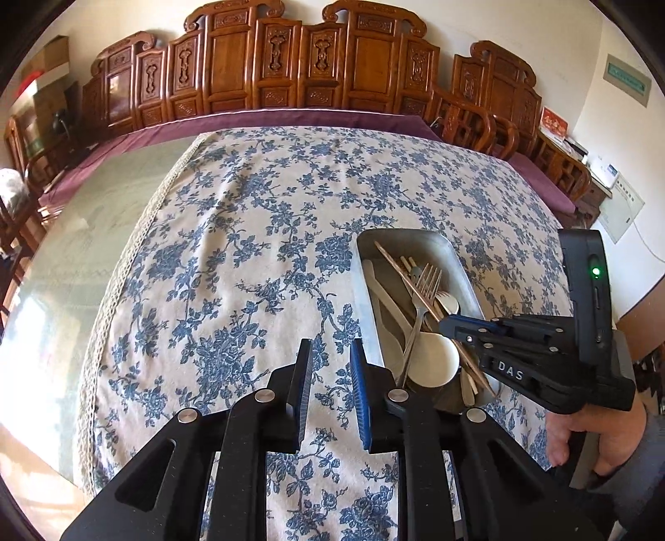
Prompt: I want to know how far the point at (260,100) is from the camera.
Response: The depth is 992 mm.

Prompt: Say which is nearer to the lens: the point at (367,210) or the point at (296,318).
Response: That's the point at (296,318).

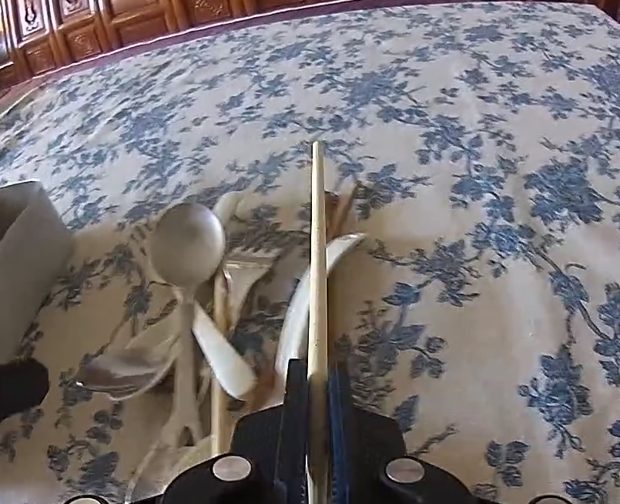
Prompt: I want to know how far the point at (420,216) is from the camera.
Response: The depth is 267 mm.

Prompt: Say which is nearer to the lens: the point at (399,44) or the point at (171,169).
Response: That's the point at (171,169).

